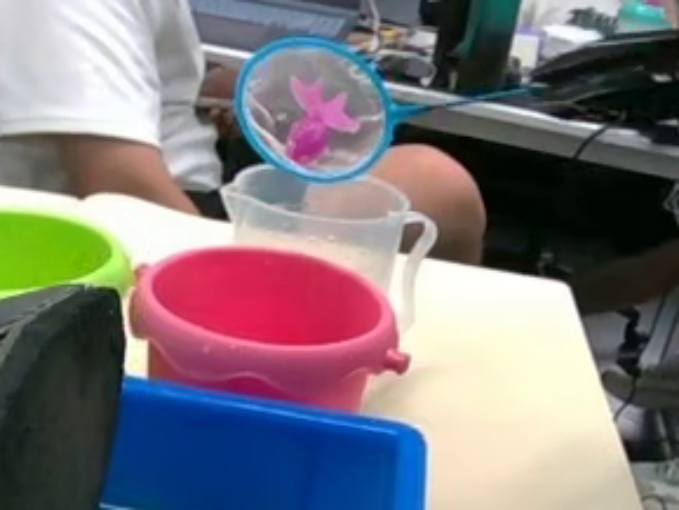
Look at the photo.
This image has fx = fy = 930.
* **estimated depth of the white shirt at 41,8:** 0.925m.
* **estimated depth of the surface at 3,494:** 0.065m.
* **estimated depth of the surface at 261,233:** 0.532m.
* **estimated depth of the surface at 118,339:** 0.098m.
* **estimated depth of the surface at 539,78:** 0.433m.
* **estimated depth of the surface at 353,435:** 0.340m.
